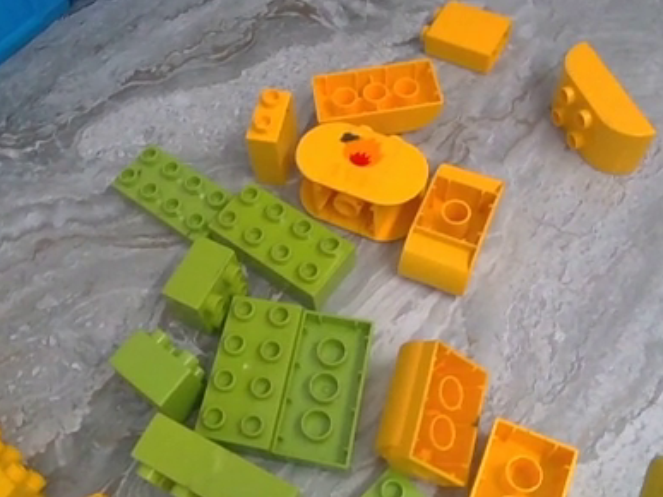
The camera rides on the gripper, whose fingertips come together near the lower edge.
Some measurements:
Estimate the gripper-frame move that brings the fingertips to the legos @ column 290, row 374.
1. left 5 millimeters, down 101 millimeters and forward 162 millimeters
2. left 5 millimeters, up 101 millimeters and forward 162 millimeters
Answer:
1. left 5 millimeters, down 101 millimeters and forward 162 millimeters
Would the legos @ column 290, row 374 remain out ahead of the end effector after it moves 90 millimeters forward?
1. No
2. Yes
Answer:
2. Yes
